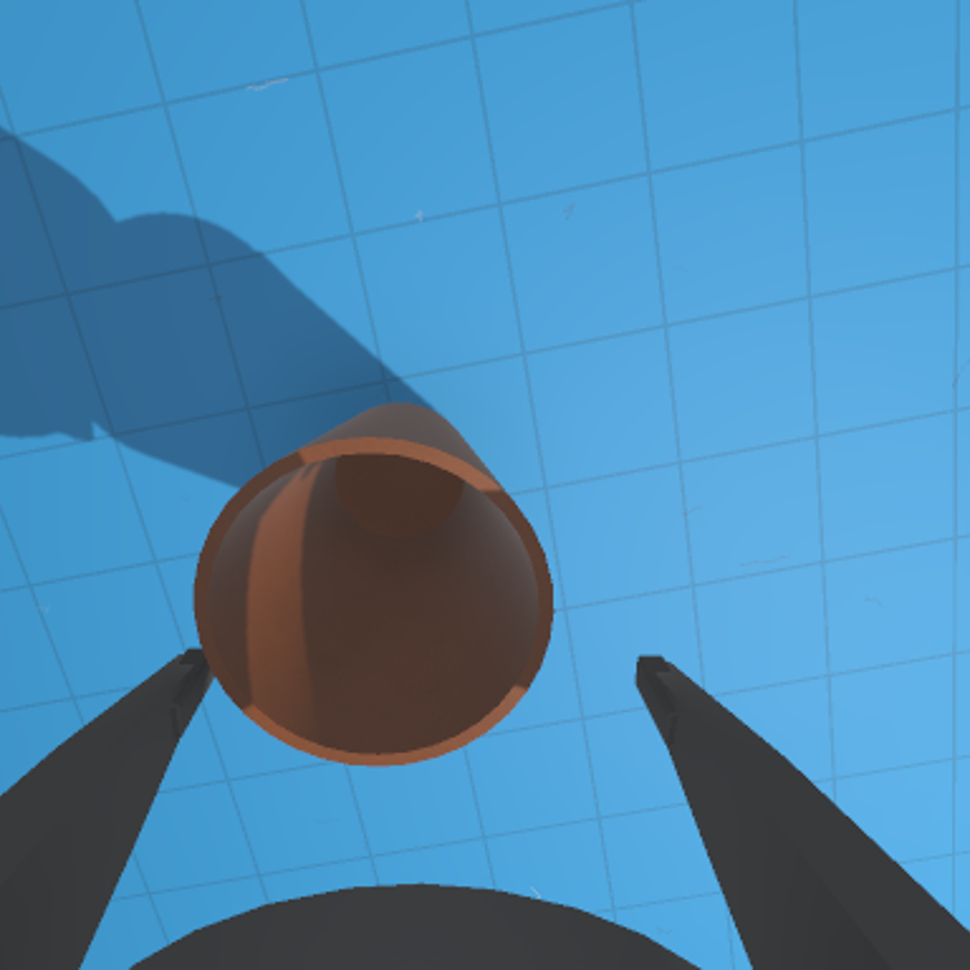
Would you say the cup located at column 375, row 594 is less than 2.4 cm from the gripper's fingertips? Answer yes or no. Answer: no
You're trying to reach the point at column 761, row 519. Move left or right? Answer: right
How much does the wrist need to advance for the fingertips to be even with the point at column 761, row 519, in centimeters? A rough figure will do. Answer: 9 cm
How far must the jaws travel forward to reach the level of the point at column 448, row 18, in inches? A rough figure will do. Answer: 4 in
